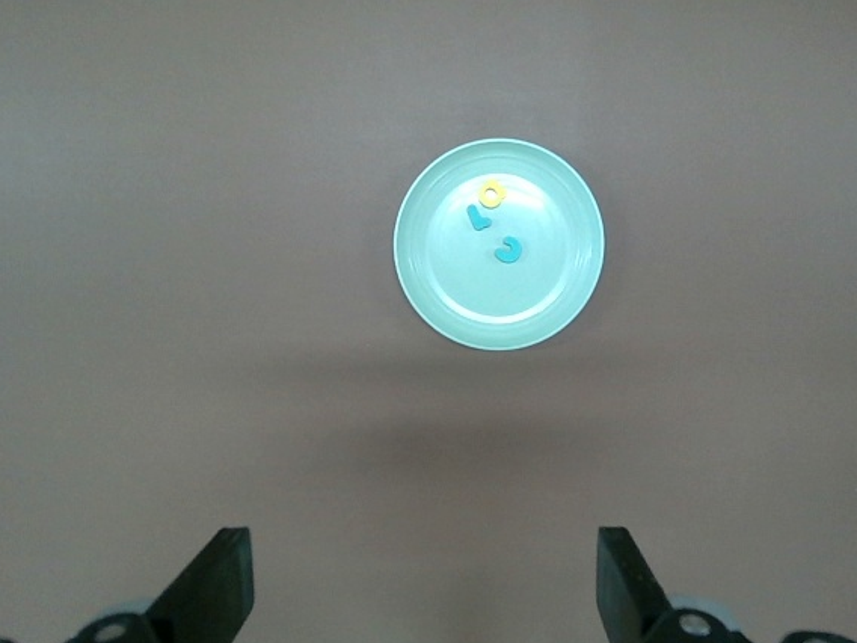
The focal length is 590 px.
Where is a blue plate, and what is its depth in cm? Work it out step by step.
Location: (500, 222)
Edges: (394, 244), (604, 244)
Size in pixels = 604 - 394 = 210 px
Physical size ≈ 19.7 cm
Depth = focal length × physical size / size in pixels = 590 × 19.7 / 210 = 55.3 cm
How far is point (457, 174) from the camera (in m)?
0.549
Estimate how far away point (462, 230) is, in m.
0.562
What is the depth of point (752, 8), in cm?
53.9
